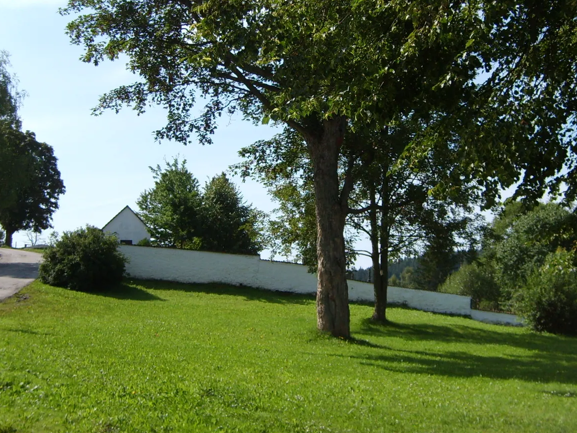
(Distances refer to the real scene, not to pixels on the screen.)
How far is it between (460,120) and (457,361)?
10301 mm

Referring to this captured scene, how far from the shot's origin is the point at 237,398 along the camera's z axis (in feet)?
28.0

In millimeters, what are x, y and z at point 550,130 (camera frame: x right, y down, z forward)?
(3234, -1065, 7616)

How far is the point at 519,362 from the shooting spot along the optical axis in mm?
17485

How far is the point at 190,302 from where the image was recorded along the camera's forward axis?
2688 cm

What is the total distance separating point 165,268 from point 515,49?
28.5 metres

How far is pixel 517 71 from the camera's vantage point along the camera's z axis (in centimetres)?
790

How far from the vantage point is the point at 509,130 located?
7070 mm

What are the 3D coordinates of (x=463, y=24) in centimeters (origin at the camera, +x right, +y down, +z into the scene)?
(225, -246, 798)

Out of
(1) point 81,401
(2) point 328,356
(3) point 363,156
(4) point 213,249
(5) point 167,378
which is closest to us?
(1) point 81,401

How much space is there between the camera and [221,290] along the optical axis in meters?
33.3

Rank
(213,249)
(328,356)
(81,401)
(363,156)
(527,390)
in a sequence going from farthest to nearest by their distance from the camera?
(213,249) > (363,156) > (328,356) > (527,390) > (81,401)

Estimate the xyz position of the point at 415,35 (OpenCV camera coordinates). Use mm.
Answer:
(1587, -2255, 7767)

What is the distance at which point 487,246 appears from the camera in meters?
27.8

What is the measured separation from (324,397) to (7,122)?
38.9 metres

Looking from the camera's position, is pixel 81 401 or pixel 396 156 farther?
pixel 396 156

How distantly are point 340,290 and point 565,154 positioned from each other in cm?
1143

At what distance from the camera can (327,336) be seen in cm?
1842

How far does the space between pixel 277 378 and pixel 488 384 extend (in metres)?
4.47

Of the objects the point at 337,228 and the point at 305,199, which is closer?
the point at 337,228

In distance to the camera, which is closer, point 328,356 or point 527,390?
point 527,390

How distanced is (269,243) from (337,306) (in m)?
8.42

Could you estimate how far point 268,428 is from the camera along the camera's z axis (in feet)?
23.5
